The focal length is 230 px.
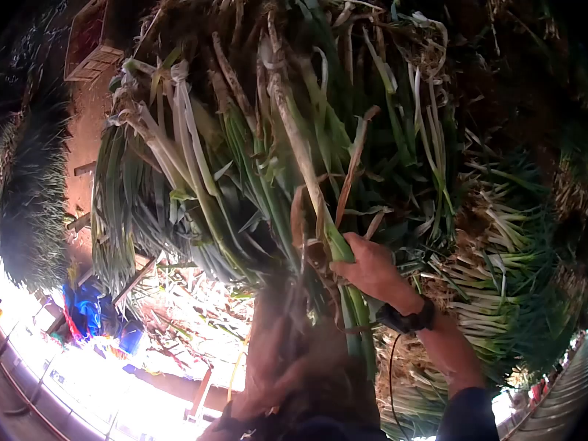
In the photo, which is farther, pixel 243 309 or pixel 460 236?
pixel 243 309

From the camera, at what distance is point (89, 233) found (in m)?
1.20

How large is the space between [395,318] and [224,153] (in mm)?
504

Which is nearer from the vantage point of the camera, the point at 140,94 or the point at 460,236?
the point at 140,94

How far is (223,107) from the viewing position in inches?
18.62

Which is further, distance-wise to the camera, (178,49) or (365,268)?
(178,49)

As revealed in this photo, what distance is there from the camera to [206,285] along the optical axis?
52.23 inches

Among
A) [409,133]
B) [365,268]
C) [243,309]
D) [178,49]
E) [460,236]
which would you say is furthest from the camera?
[243,309]

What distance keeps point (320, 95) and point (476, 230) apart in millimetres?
979

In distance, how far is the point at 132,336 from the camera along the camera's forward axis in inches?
55.76

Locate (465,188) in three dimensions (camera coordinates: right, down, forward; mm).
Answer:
(841, -162, 866)

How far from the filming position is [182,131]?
0.47 m

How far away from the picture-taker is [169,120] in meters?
0.48

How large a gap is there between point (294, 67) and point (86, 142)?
1509 millimetres

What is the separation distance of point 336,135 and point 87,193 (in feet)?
5.68

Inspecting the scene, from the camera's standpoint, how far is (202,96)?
1.622 feet

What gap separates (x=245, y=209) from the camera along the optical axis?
639 mm

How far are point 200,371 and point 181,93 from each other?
2.36 m

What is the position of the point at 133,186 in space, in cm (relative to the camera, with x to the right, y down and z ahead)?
(-48.4, -10.5, 55.1)

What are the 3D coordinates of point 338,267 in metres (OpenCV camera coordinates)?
(0.075, 0.079, 0.370)

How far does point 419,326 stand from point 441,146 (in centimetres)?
59.9

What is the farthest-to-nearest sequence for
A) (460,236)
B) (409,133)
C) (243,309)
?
(243,309) > (460,236) > (409,133)

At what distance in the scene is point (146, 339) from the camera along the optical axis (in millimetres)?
1514
